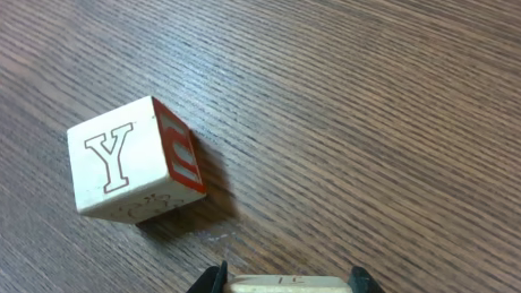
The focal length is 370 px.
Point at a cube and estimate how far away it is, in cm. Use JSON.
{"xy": [137, 178], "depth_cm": 10.8}
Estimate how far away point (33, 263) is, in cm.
13.8
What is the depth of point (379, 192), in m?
0.12
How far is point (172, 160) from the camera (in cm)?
11.3
